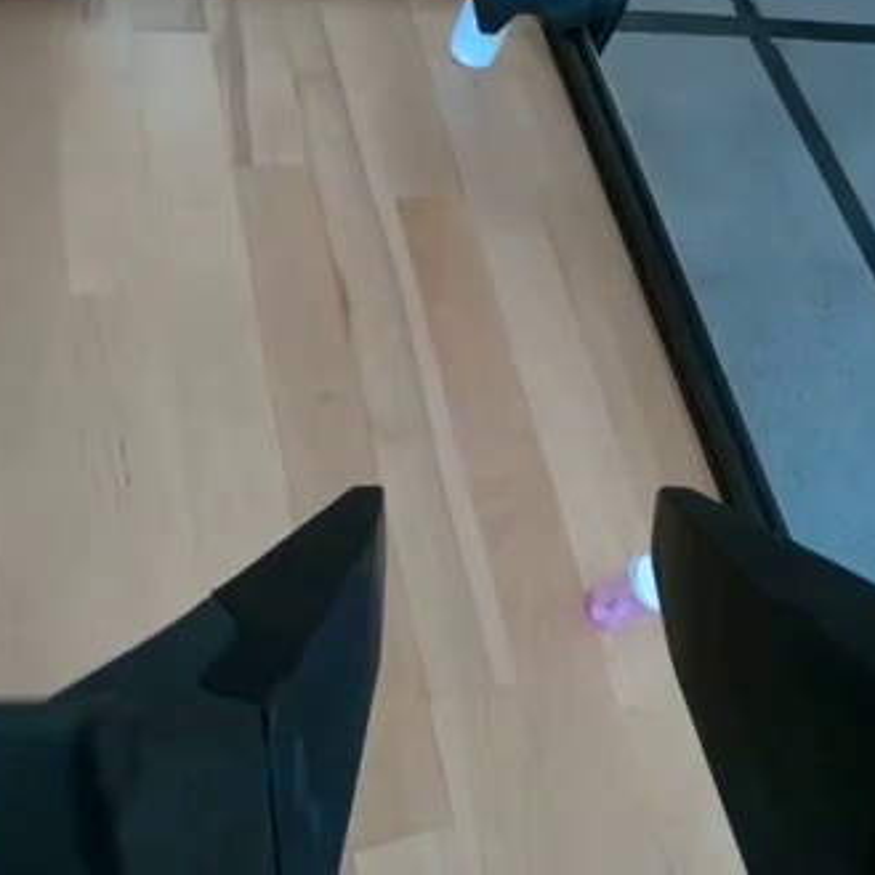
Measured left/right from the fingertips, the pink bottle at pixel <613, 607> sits 8.3 cm right.
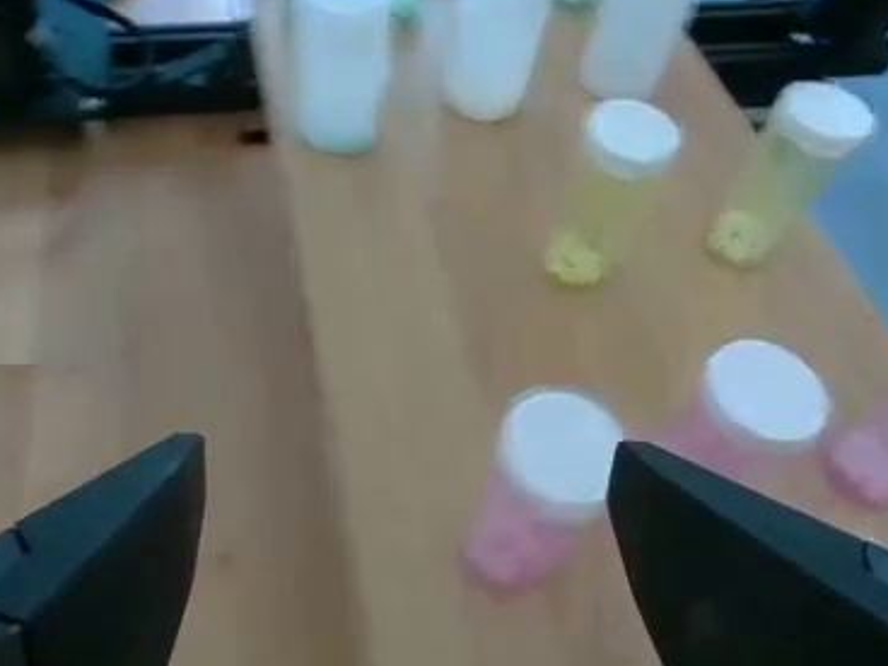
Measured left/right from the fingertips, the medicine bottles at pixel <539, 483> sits 3.0 cm right.
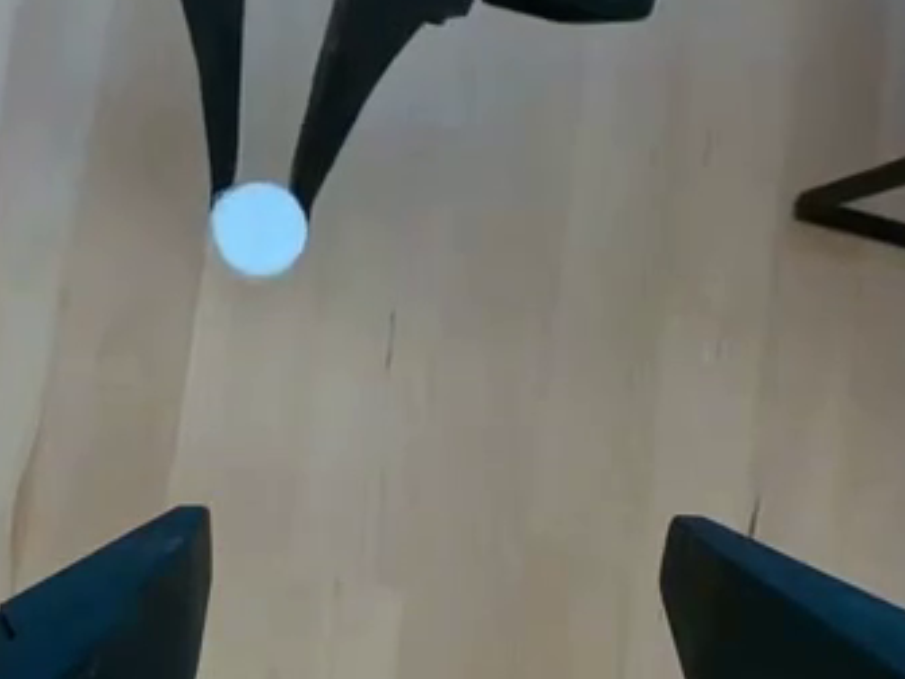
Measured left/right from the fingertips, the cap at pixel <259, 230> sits 4.0 cm left.
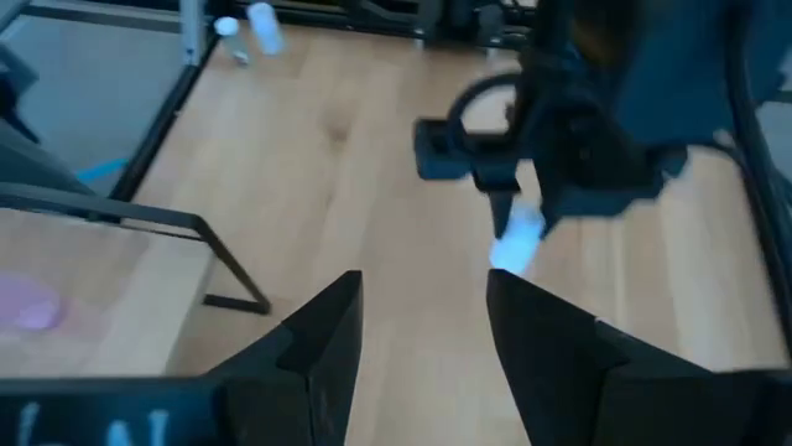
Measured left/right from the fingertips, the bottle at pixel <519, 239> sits 8.7 cm right.
